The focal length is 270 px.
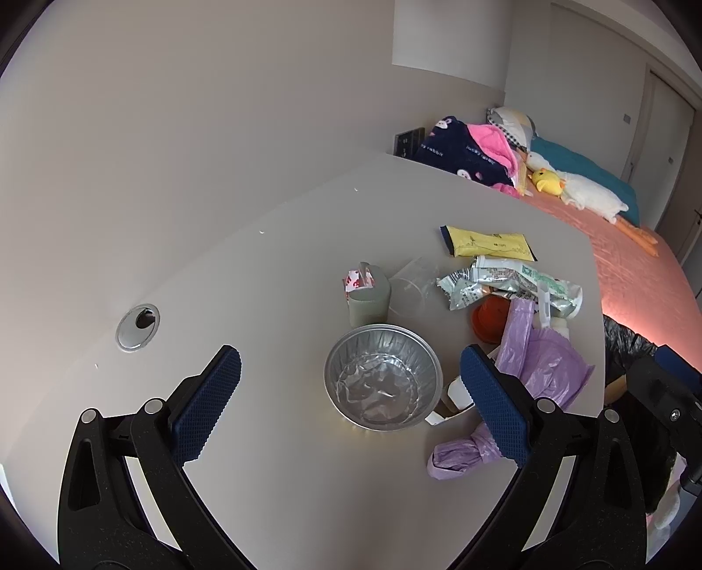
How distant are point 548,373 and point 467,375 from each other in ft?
0.34

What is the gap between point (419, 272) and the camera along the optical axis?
297mm

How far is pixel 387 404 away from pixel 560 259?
351 mm

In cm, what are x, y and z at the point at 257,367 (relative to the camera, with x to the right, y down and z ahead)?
(-8.1, 7.5, 21.2)

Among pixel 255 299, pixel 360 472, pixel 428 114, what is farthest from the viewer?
pixel 428 114

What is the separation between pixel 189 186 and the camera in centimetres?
25.2

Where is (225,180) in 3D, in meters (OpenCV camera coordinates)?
(-0.156, -0.121, 0.292)

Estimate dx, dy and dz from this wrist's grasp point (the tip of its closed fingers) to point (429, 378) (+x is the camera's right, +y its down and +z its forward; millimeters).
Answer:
(56, 38, 53)

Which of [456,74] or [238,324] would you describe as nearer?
[238,324]

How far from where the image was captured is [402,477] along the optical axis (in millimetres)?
152

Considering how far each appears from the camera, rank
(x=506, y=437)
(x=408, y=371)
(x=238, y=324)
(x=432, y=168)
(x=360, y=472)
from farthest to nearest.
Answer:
1. (x=432, y=168)
2. (x=238, y=324)
3. (x=408, y=371)
4. (x=360, y=472)
5. (x=506, y=437)

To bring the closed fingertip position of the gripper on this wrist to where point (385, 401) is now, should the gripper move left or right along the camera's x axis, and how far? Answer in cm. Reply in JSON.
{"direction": "right", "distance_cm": 2.6}

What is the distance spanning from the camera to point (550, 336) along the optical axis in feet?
0.52

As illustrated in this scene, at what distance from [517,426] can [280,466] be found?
16.5 cm

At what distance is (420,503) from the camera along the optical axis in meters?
0.14

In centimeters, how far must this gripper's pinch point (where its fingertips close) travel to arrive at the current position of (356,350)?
7.9

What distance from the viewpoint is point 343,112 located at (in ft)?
1.33

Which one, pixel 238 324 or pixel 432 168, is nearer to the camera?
pixel 238 324

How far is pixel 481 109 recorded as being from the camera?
1.27 metres

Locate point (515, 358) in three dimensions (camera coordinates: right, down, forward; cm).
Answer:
(11.8, 5.8, 16.7)

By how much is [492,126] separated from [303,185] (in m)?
0.55

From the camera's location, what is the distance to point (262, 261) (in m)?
0.30

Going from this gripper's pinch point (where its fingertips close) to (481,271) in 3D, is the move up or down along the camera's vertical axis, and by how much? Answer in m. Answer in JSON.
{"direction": "up", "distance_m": 0.042}

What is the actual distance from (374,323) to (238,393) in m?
0.13

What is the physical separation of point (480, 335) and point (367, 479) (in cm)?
15.8

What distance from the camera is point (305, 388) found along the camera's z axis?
202mm

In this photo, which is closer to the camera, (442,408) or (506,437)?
(506,437)
